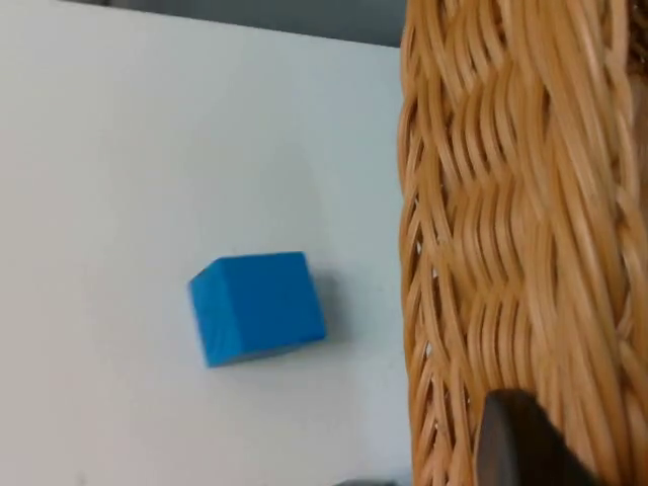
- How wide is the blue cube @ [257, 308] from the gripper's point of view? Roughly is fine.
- 7 cm
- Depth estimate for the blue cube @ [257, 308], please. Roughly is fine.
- 32 cm
